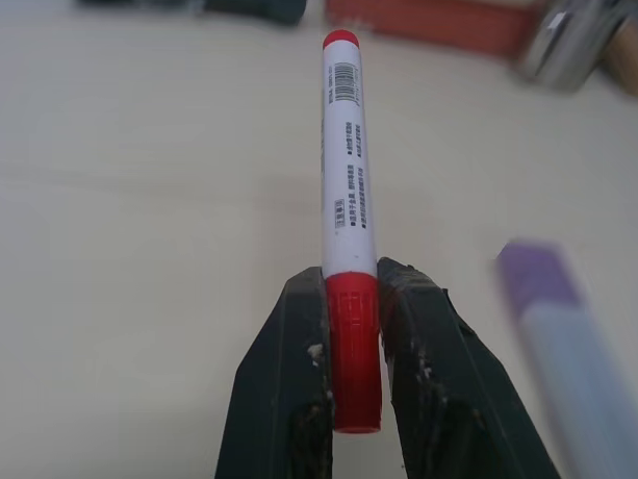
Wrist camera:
Q1. In this picture, how far from the camera is the red marker at (x=346, y=169)? A rough figure will do. Spell it out.
A1. eleven centimetres

Q2. Which is farther out, the point at (x=545, y=350) or the point at (x=631, y=62)?
A2. the point at (x=631, y=62)

Q3. Camera-to-point at (x=413, y=333) range? A rough figure will do. Spell it out.
A3. seven centimetres

Q4. What is the depth value of the point at (x=595, y=22)? A rough figure will do. Spell it out.
A4. thirty-five centimetres

Q5. Work out how far the point at (x=384, y=344) is from the camera's viewpoint. A rough figure will do. Spell it out.
A5. eight centimetres

